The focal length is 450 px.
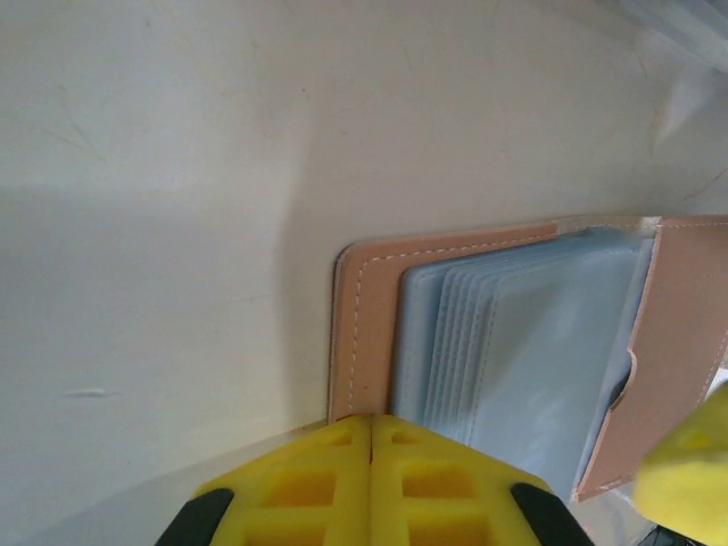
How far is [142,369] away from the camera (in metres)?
0.065

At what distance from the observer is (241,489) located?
0.064 metres

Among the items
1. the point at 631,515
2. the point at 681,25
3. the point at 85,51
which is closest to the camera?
the point at 85,51

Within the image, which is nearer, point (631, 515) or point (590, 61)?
point (590, 61)

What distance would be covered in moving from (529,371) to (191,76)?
0.085 metres

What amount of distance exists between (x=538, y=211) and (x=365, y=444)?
0.219 ft

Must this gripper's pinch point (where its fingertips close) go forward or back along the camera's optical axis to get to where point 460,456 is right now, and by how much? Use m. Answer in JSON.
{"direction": "back", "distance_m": 0.021}

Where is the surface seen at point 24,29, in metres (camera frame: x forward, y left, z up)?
(0.046, 0.035, 0.025)

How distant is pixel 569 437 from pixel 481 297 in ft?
0.221

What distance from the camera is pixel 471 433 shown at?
0.094 m

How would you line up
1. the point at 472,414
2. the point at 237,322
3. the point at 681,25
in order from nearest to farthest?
the point at 237,322
the point at 472,414
the point at 681,25

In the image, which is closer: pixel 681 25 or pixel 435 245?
pixel 435 245

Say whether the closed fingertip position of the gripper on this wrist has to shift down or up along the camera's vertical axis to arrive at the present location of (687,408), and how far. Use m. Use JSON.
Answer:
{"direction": "down", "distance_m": 0.020}

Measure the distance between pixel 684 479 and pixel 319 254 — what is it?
9.5 cm

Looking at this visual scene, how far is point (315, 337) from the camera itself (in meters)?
0.080

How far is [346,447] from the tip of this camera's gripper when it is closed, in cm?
1.8

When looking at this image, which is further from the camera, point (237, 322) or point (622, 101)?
point (622, 101)

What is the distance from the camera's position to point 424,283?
79 millimetres

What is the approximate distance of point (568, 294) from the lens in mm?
96

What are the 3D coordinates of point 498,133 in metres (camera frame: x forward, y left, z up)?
(0.090, -0.027, 0.028)

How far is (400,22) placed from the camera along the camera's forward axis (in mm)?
69

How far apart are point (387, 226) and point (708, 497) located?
9.3cm

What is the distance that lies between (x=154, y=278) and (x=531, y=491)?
2.37 inches

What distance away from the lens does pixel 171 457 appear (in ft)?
0.236

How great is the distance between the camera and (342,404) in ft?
0.279

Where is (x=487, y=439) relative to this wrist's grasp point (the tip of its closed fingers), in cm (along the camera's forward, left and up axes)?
(0.4, -2.5, -0.2)

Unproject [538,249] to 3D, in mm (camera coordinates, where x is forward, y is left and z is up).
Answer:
(98, -38, 5)
